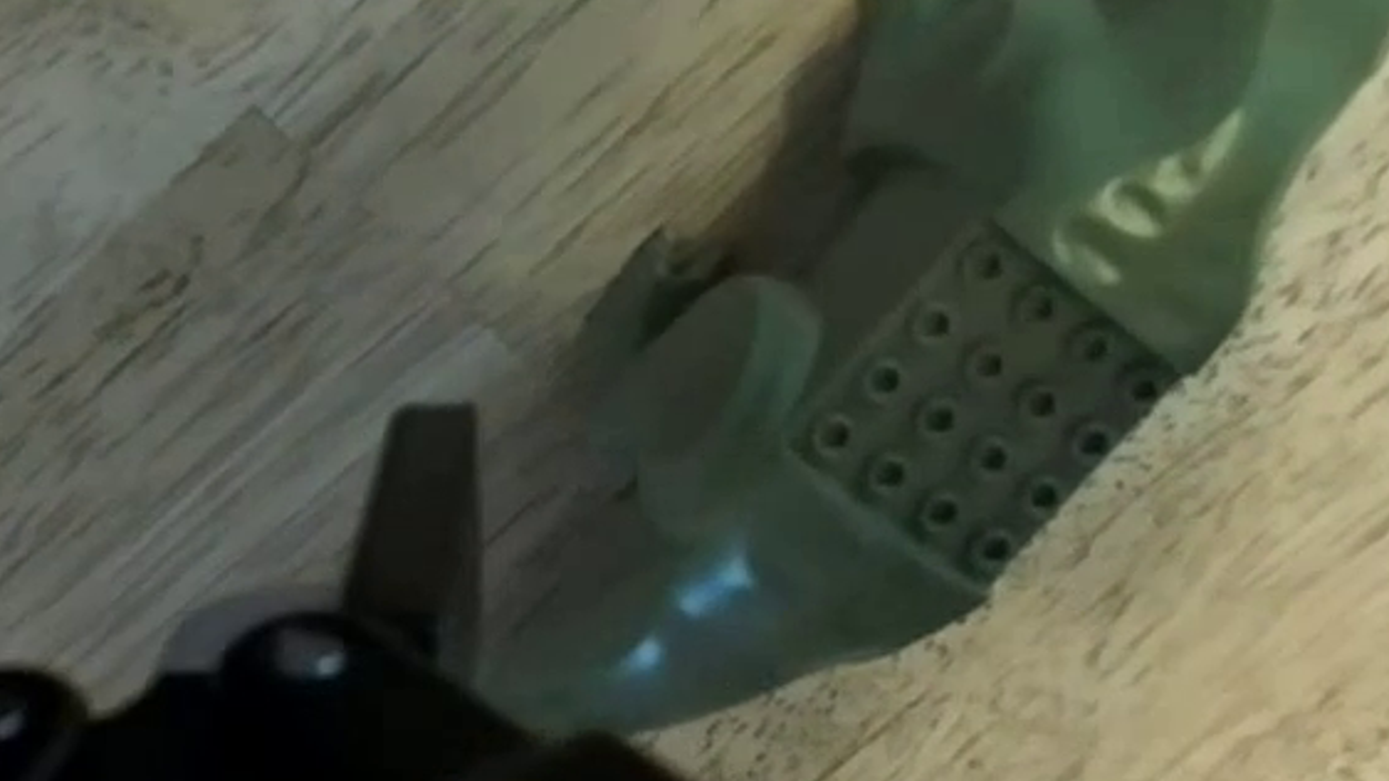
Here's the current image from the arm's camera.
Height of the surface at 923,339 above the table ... 52 millimetres.
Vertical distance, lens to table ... 218 millimetres.
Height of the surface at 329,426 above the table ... 0 millimetres.
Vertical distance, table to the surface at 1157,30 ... 47 millimetres.
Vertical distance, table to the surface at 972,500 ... 50 millimetres.
